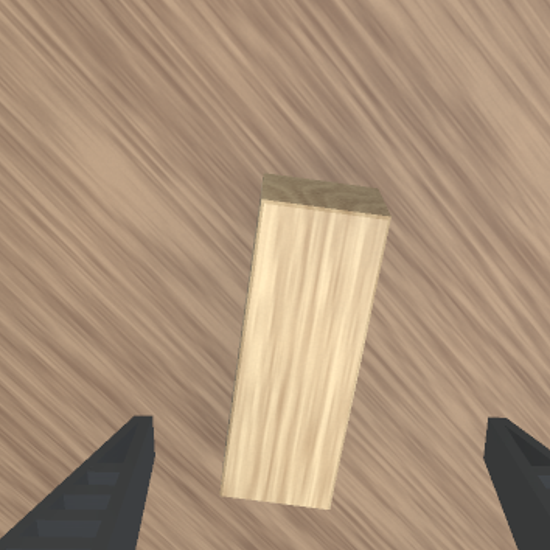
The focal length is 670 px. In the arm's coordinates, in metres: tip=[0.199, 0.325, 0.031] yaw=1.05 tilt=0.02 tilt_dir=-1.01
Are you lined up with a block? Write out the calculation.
Block: pixel (302, 337)
Going straight down, the gripper lands at: (310, 339)
Error right in the image ≈ -0.002 m
Error up in the image ≈ 0.000 m
Image right, in the arm's axes = (cos(yaw), sin(yaw)) = (cos(1.05), sin(1.05)) = (0.498, 0.867)
Image up, in the arm's axes = (-sin(yaw), cos(yaw)) = (-0.867, 0.498)
Move = error right · image right + error up · image up = -0.002 · (0.498, 0.867) + 0.000 · (-0.867, 0.498) = (-0.001, -0.002) m
New position = tip + move = (0.199, 0.325) + (-0.001, -0.002) = (0.198, 0.323) m
Length of the move = √((-0.001)² + (-0.002)²) = 0.002 m
Lined up (within 0.02 m)? 0.002 < 0.02, so yes
